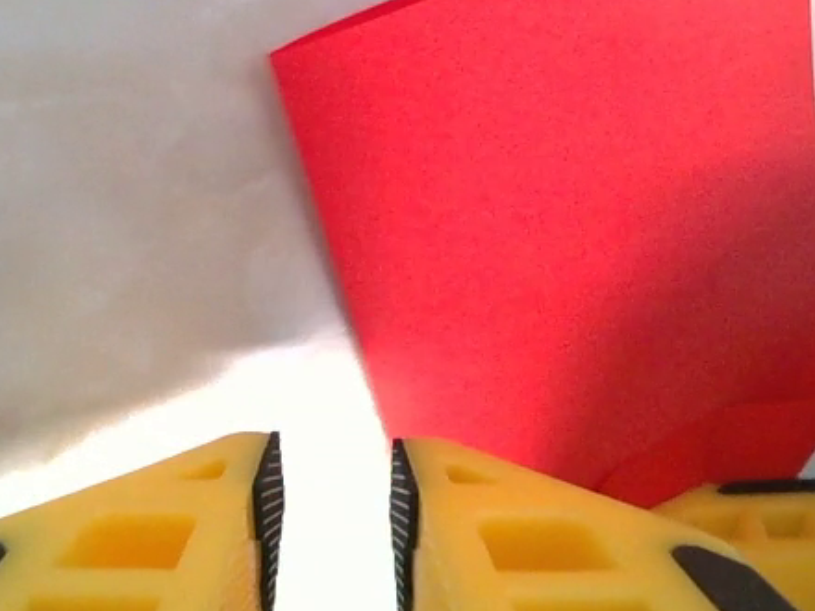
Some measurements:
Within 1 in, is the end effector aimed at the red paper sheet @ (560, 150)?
nope
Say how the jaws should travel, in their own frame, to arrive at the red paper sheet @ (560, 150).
right 1.4 in, up 1.1 in and forward 1.6 in
